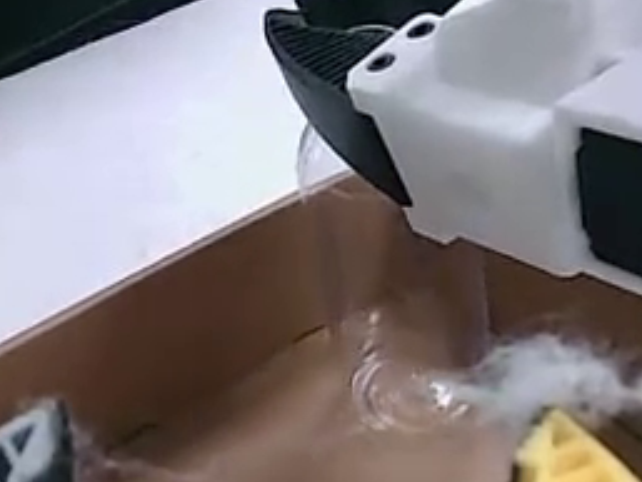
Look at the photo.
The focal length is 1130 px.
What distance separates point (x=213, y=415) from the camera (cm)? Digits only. 32.4
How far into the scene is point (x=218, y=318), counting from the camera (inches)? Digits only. 12.6
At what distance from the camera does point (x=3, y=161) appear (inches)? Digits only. 16.9
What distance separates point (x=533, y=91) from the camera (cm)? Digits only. 19.1
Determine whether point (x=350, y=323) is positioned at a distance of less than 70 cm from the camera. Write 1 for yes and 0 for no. 1
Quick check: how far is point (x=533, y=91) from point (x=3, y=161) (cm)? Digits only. 28.6
